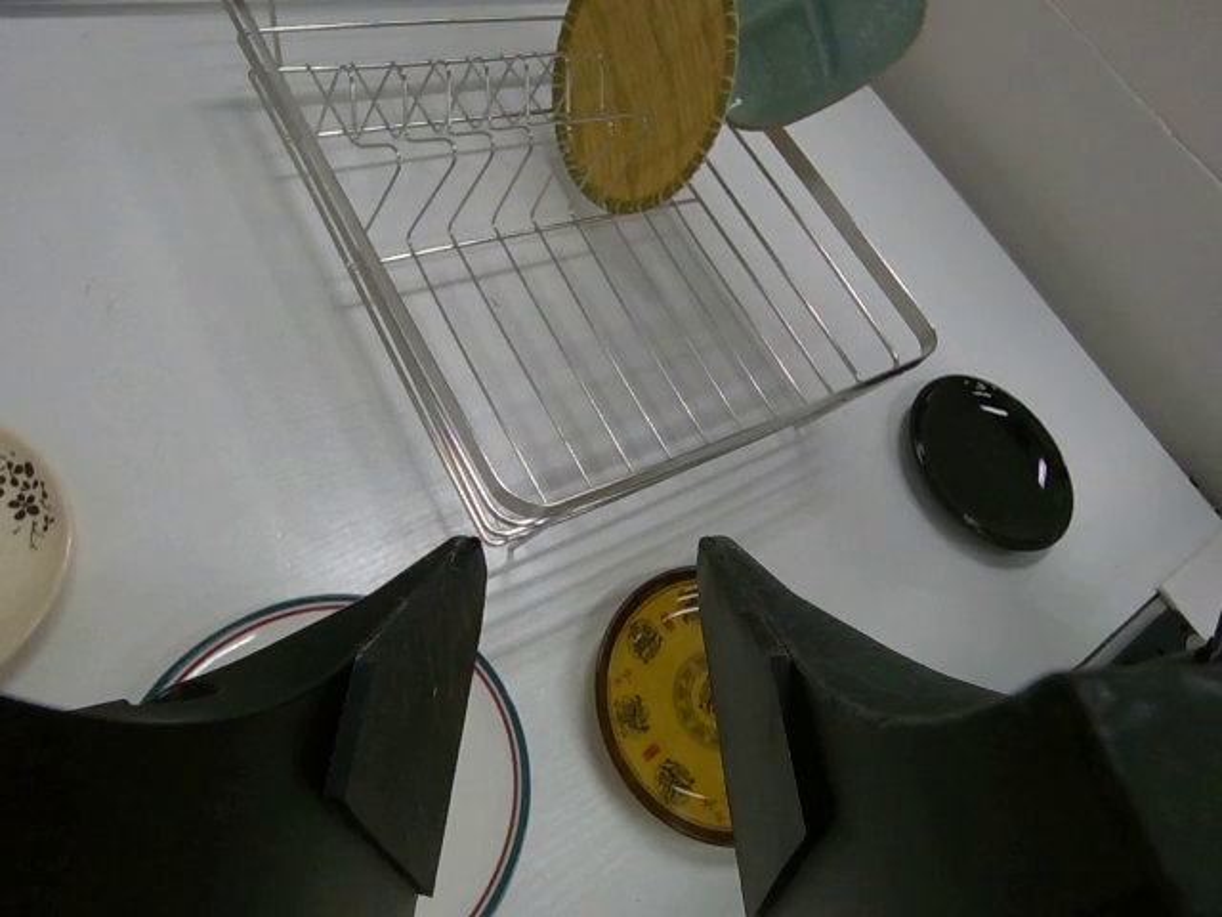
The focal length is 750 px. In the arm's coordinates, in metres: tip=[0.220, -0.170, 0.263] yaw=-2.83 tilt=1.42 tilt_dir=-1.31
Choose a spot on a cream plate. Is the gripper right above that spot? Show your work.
Cream plate: at (35, 520)
Where the gripper would land: (437, 753)
Gap right in the image ~ -0.197 m
Gap up in the image ~ 0.093 m
Image right, in the arm's axes = (cos(yaw), sin(yaw)) = (cos(-2.83), sin(-2.83)) = (-0.952, -0.307)
Image up, in the arm's axes = (-sin(yaw), cos(yaw)) = (0.307, -0.952)
Move = gap right * image right + gap up * image up = -0.197 * (-0.952, -0.307) + 0.093 * (0.307, -0.952) = (0.216, -0.028) m
Target = tip + move = (0.220, -0.170) + (0.216, -0.028) = (0.436, -0.198) m
Length of the move = sqrt(0.216**2 + (-0.028)**2) = 0.218 m
Lined up (within 0.02 m)? 0.218 >= 0.02, so no
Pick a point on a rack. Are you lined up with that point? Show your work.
Rack: at (583, 352)
Where the gripper would land: (437, 753)
Gap right in the image ~ 0.068 m
Gap up in the image ~ 0.257 m
Image right, in the arm's axes = (cos(yaw), sin(yaw)) = (cos(-2.83), sin(-2.83)) = (-0.952, -0.307)
Image up, in the arm's axes = (-sin(yaw), cos(yaw)) = (0.307, -0.952)
Move = gap right * image right + gap up * image up = 0.068 * (-0.952, -0.307) + 0.257 * (0.307, -0.952) = (0.014, -0.266) m
Target = tip + move = (0.220, -0.170) + (0.014, -0.266) = (0.234, -0.436) m
Length of the move = sqrt(0.014**2 + (-0.266)**2) = 0.266 m
Lined up (within 0.02 m)? 0.266 >= 0.02, so no
